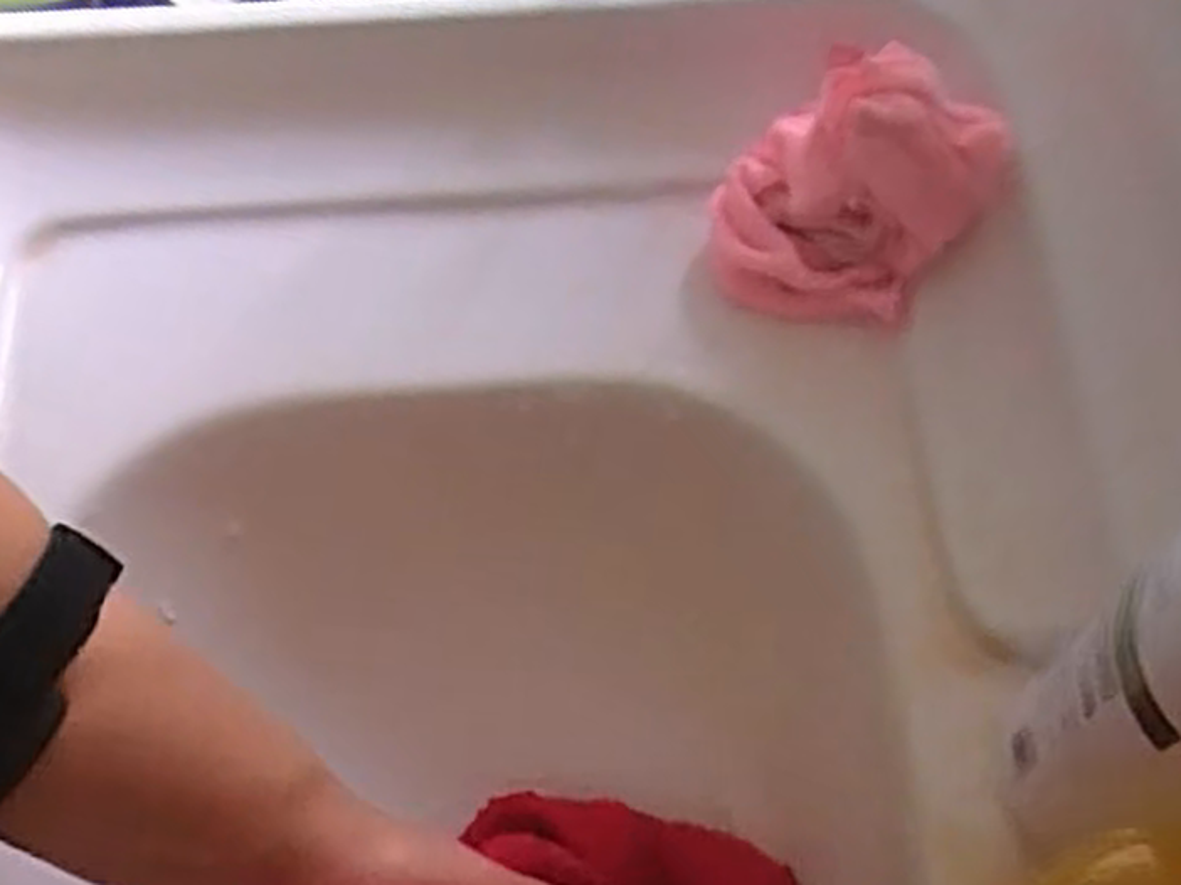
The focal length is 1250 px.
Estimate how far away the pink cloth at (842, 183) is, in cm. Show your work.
Opposite edges: (931, 62), (738, 302)
Real size ≈ 10.7 cm
Apparent size = √((931 − 738)² + (302 − 62)²) = 308 px
Depth = focal length × real size / apparent size = 1250 × 10.7 / 308 = 43.4 cm
